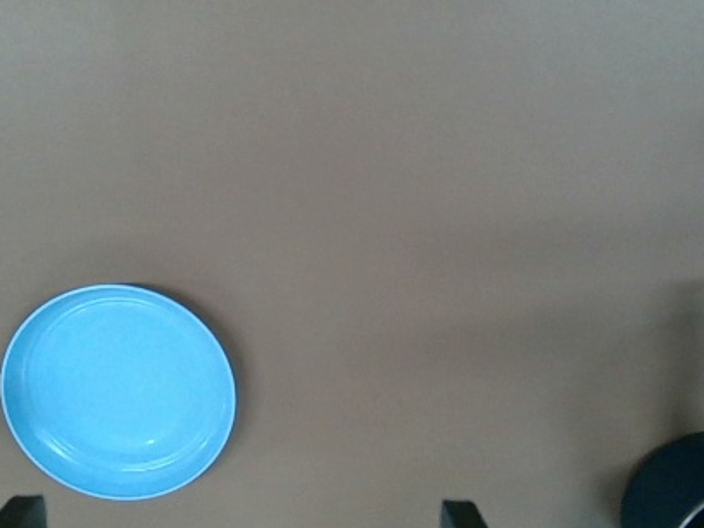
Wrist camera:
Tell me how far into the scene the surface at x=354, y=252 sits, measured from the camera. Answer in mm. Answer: 563
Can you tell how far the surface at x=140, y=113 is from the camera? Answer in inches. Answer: 20
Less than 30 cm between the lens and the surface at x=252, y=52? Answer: No
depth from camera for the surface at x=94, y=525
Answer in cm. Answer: 60
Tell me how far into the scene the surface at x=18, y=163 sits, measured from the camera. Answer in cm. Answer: 52
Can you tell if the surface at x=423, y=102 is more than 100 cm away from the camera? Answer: No
